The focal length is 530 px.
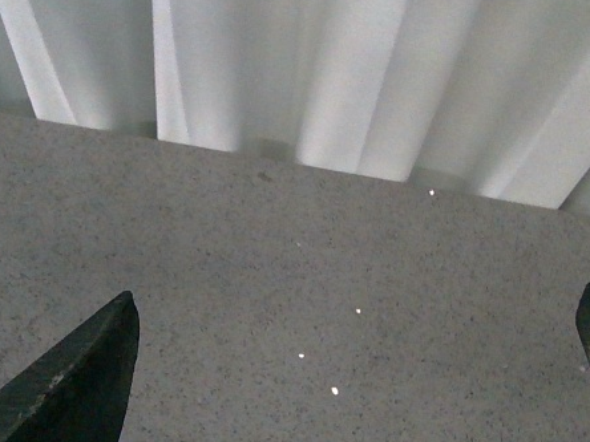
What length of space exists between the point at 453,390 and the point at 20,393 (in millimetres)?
401

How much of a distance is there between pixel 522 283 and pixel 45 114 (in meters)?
0.51

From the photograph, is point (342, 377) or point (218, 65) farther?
point (218, 65)

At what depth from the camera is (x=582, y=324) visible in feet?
0.32

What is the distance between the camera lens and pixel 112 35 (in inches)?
19.10

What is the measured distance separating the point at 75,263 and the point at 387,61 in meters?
0.31

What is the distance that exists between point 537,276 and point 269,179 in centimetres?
27.9

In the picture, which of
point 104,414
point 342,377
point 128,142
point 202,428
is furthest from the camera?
point 128,142

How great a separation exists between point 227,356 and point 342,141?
232mm

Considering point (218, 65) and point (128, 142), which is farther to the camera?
point (128, 142)

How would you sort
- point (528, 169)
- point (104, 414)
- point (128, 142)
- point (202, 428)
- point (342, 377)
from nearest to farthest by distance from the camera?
point (104, 414)
point (202, 428)
point (342, 377)
point (528, 169)
point (128, 142)

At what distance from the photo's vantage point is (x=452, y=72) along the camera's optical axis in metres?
0.45

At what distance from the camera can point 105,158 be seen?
0.54m

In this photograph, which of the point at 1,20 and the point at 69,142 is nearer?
the point at 1,20

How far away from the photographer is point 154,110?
579mm

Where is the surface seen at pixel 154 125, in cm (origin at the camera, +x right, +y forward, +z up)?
(-15.8, 59.6, 10.8)

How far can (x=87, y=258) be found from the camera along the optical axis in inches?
18.14

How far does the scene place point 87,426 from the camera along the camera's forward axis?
0.08 m

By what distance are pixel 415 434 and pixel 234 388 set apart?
13.8cm

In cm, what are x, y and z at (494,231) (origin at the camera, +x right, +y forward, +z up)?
(20.4, 53.7, -1.1)

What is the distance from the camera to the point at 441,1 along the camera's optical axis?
0.39 meters

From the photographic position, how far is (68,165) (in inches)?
20.77

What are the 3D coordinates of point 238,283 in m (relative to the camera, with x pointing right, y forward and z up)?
(-0.049, 0.462, -0.053)
